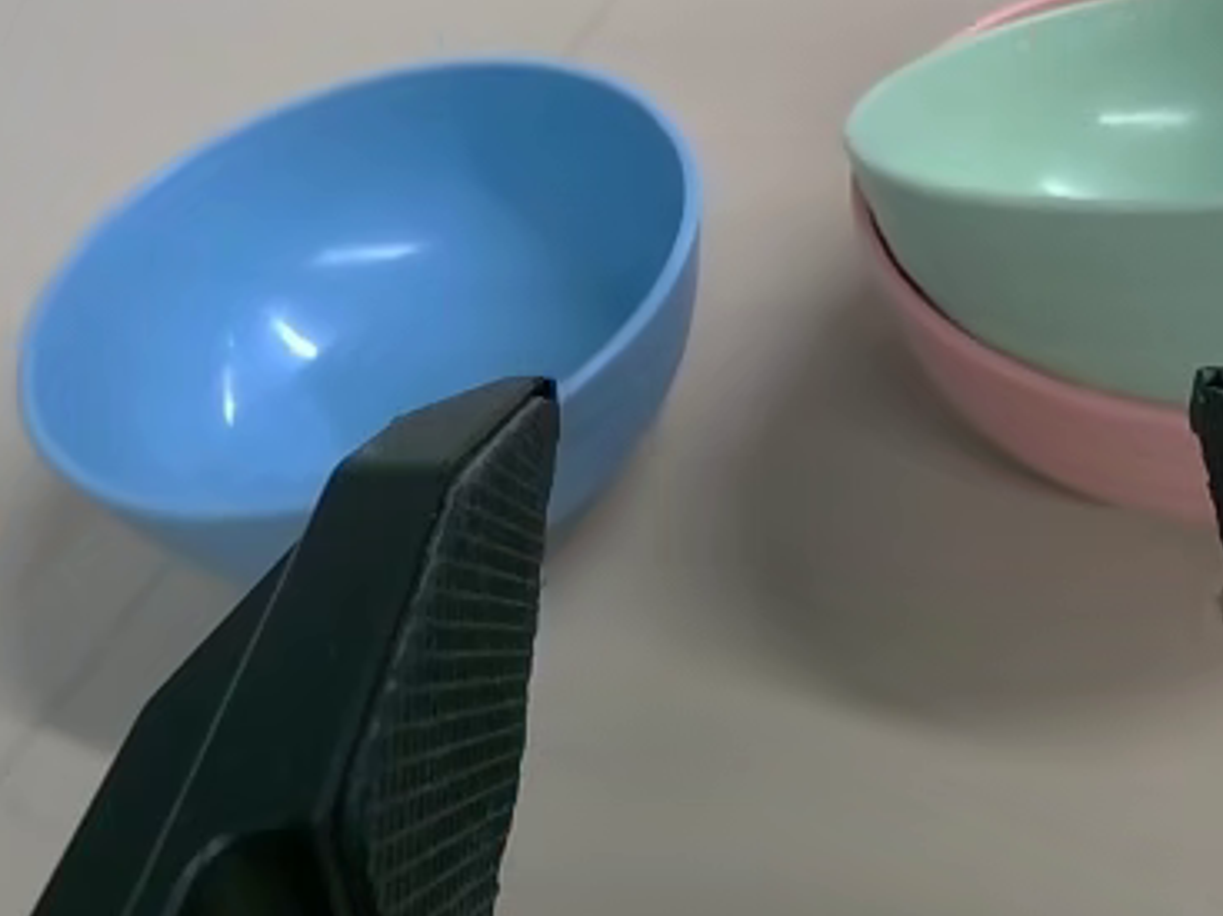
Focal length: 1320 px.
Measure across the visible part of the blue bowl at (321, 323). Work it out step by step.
True span ≈ 13.3 cm
Endpoints: (20, 376), (693, 259)
Span in the image = √((693 - 20)² + (376 - 259)²) = 683 px
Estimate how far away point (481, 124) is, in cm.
31.3
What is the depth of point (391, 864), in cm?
6.2
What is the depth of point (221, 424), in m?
0.289
